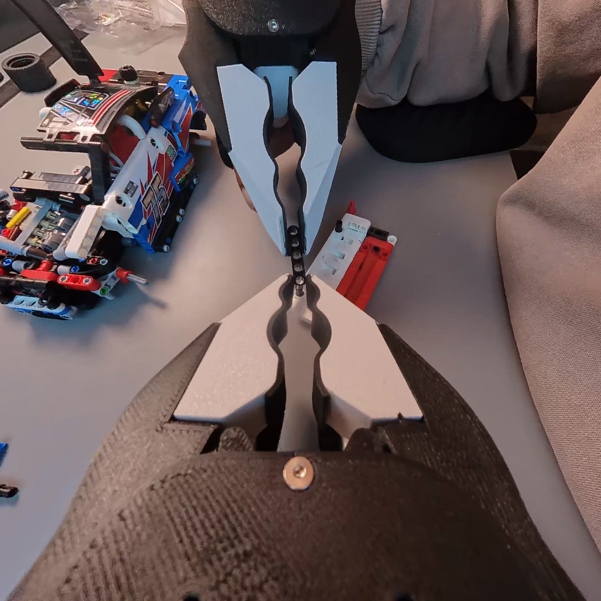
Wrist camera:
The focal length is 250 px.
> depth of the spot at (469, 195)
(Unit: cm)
About 24.0 centimeters
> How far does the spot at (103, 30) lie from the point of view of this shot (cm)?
About 35.2 centimeters
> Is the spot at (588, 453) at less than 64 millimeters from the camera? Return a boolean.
False
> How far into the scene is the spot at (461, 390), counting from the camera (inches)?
About 6.4 inches
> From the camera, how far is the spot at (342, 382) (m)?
About 0.074 meters
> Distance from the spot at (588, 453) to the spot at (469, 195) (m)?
About 0.210 meters
